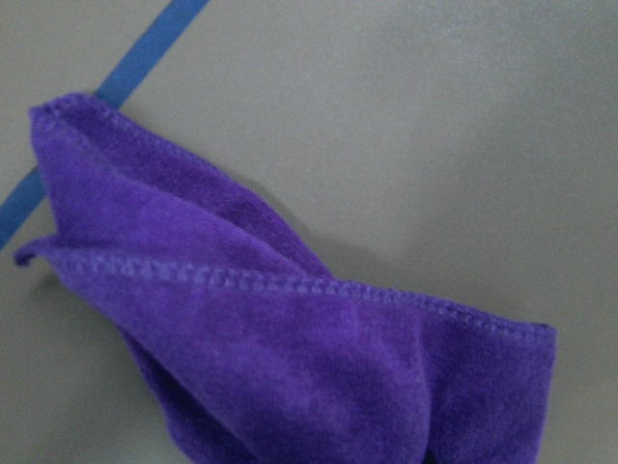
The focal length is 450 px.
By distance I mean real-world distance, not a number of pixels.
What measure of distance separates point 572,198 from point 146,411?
16.6 centimetres

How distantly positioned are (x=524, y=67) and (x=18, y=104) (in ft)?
0.56

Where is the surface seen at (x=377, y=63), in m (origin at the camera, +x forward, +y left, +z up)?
(0.149, -0.022, 0.056)

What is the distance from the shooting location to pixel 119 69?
0.492 feet

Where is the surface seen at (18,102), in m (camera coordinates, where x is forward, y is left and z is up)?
(0.152, 0.099, 0.043)

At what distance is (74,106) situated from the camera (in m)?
0.14

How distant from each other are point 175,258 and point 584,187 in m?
0.14

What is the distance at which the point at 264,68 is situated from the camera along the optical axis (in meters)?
0.15

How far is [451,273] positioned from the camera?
15.4 cm

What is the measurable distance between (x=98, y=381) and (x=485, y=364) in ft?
0.44

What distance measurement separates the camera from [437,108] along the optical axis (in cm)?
15.0

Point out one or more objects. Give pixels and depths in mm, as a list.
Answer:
- towel (289,367): 134 mm

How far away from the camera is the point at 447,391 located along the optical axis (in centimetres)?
14.6

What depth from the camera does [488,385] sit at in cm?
14.6

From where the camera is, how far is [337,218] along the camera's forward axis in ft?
0.50
